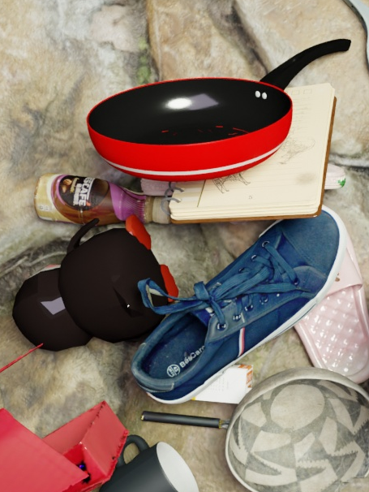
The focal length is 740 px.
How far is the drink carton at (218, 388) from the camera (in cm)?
89.5
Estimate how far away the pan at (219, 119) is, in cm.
80.5
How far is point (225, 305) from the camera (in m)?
0.748
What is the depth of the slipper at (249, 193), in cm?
86.5
